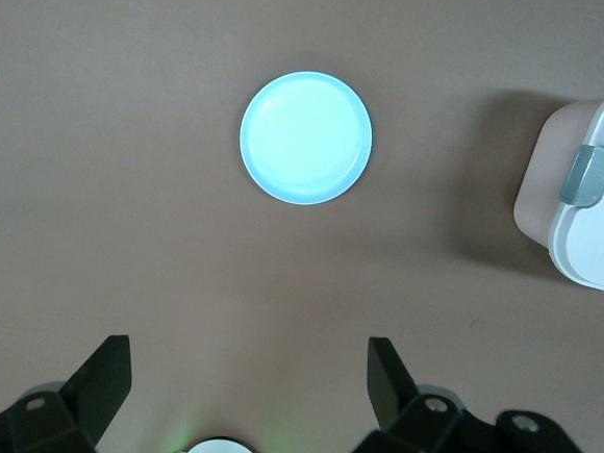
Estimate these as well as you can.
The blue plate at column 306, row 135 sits 57.8 cm from the camera.
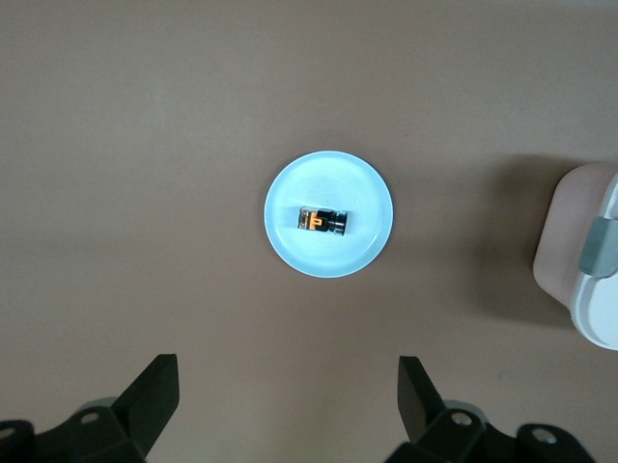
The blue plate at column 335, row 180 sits 54.1 cm from the camera.
